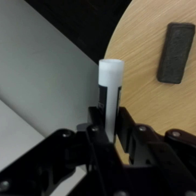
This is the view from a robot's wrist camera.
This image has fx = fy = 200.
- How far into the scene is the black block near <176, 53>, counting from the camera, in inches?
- Around 16.7 in.
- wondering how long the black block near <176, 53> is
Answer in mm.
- 129 mm end to end.
